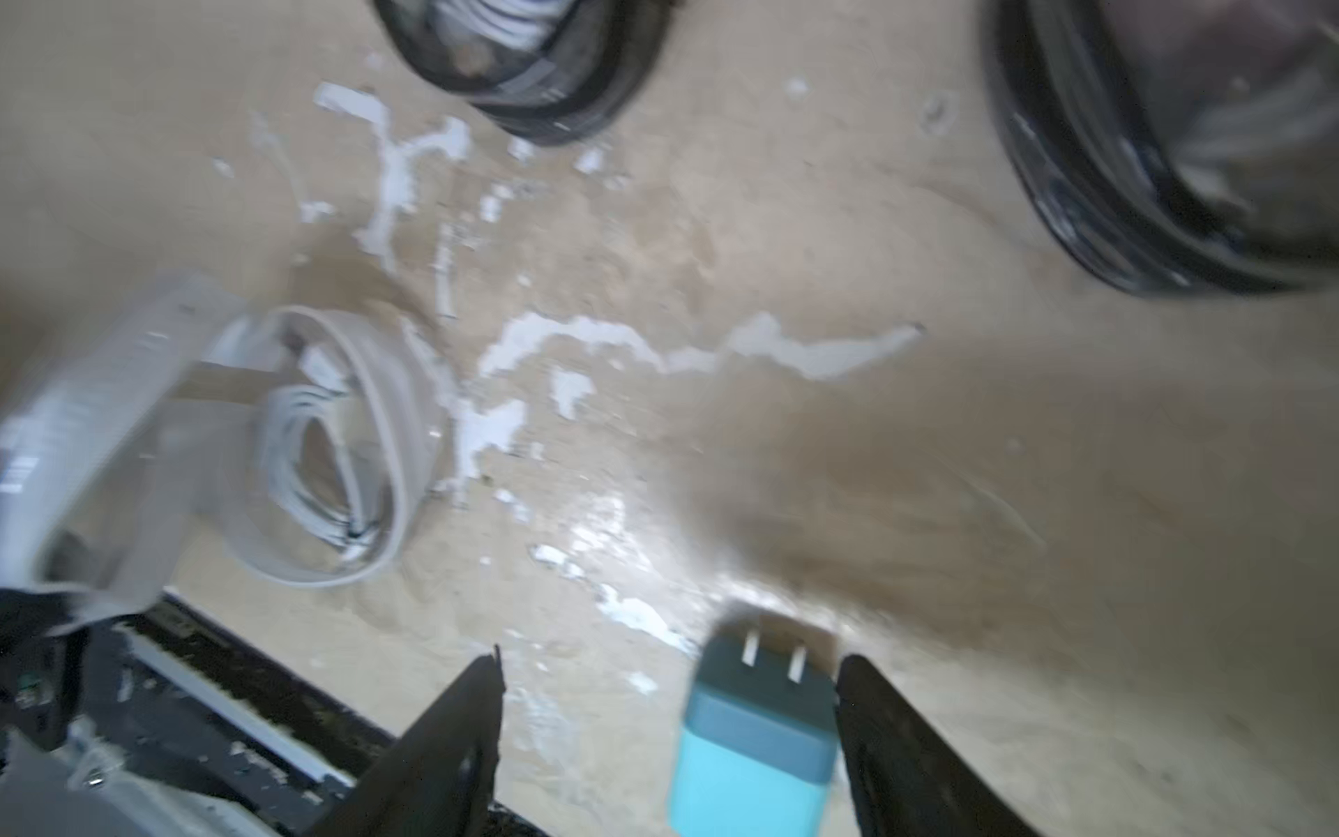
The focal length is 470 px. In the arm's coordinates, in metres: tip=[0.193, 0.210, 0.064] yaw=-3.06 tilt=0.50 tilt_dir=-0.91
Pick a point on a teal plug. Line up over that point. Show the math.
Teal plug: pixel (757, 740)
Spot straight below the gripper: (720, 578)
Error right in the picture ≈ 0.015 m
Error up in the picture ≈ -0.029 m
Picture right, in the arm's axes = (cos(yaw), sin(yaw)) = (cos(-3.06), sin(-3.06)) = (-0.997, -0.082)
Picture up, in the arm's axes = (-sin(yaw), cos(yaw)) = (0.082, -0.997)
Move = error right · picture right + error up · picture up = 0.015 · (-0.997, -0.082) + (-0.029) · (0.082, -0.997) = (-0.017, 0.028) m
New position = tip + move = (0.193, 0.210) + (-0.017, 0.028) = (0.176, 0.238) m
Distance to move = √((-0.017)² + 0.028²) = 0.033 m
Lined up already (within 0.02 m)? 0.033 ≥ 0.02, so no
